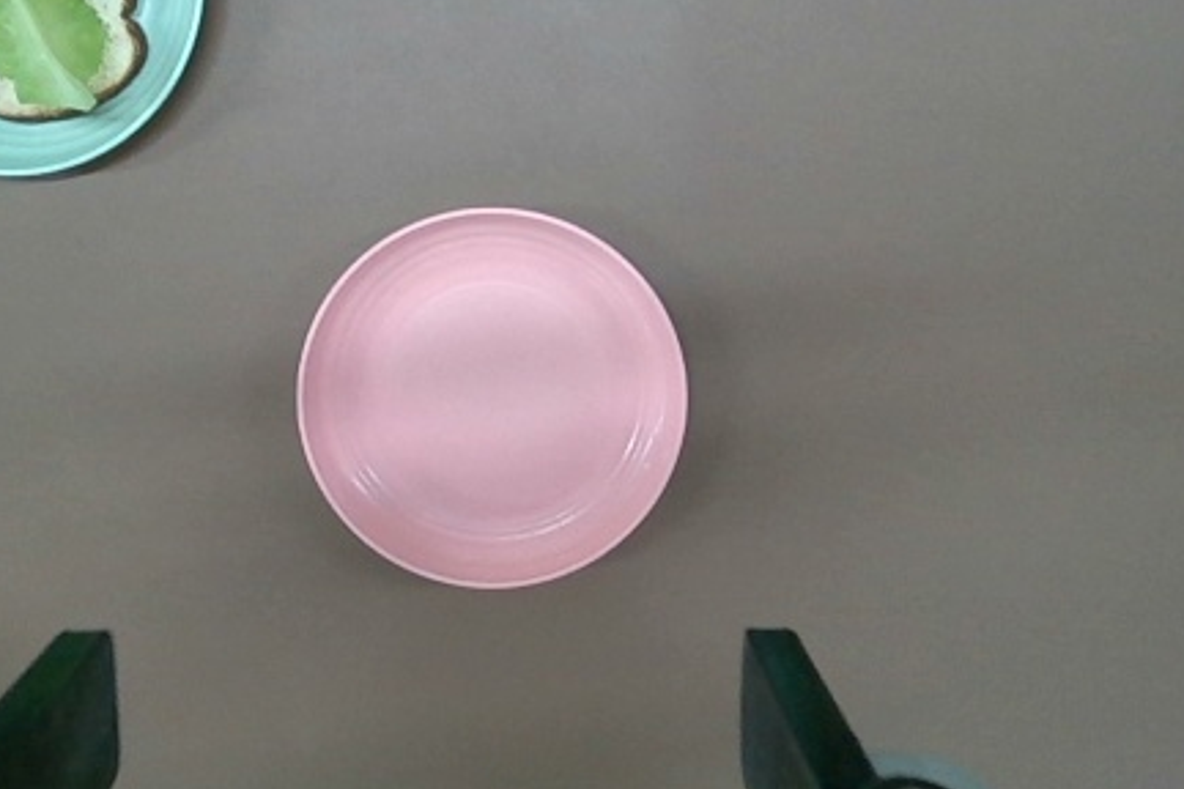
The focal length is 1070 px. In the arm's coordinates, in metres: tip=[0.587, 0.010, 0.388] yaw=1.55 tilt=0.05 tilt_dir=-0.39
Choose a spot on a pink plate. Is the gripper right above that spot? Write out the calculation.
Pink plate: pixel (494, 401)
Going straight down, the gripper lands at: (494, 269)
Offset right in the picture ≈ -0.002 m
Offset up in the picture ≈ -0.070 m
Picture right, in the arm's axes = (cos(yaw), sin(yaw)) = (cos(1.55), sin(1.55)) = (0.021, 1.000)
Picture up, in the arm's axes = (-sin(yaw), cos(yaw)) = (-1.000, 0.021)
Move = offset right × picture right + offset up × picture up = -0.002 × (0.021, 1.000) + (-0.070) × (-1.000, 0.021) = (0.070, -0.003) m
Goal = tip + move = (0.587, 0.010) + (0.070, -0.003) = (0.657, 0.007) m
Distance to move = √(0.070² + (-0.003)²) = 0.070 m
Lined up (within 0.02 m)? 0.070 ≥ 0.02, so no
